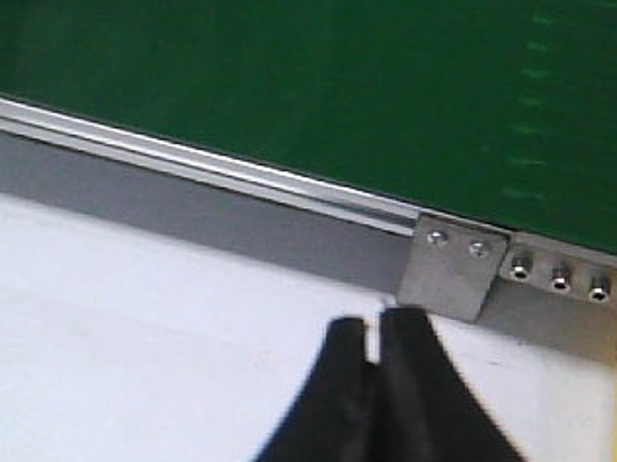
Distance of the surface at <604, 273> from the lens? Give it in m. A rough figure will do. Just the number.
0.34

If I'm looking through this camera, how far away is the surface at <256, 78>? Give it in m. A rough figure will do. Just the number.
0.37

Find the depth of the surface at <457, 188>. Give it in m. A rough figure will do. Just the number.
0.35

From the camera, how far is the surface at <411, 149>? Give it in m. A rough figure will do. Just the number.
0.35

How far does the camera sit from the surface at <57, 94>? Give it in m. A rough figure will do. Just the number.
0.36

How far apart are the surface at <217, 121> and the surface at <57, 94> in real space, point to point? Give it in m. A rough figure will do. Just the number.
0.06

